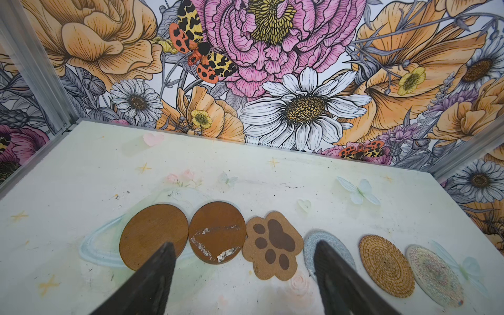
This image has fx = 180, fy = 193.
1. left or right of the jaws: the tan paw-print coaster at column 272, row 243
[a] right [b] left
a
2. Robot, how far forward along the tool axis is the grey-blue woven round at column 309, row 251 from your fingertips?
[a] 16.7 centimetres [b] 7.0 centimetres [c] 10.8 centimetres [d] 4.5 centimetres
a
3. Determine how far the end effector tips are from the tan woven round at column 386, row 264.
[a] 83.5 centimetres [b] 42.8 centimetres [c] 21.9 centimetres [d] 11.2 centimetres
b
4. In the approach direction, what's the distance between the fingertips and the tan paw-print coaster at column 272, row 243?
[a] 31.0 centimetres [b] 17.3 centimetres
b
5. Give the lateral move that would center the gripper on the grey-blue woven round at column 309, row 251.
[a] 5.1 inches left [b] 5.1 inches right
b
